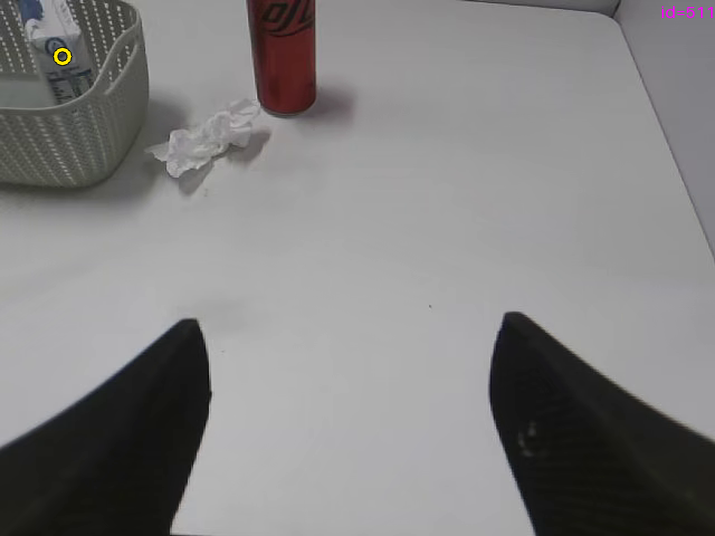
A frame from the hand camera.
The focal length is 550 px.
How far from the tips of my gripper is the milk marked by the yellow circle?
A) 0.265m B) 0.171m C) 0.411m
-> C)
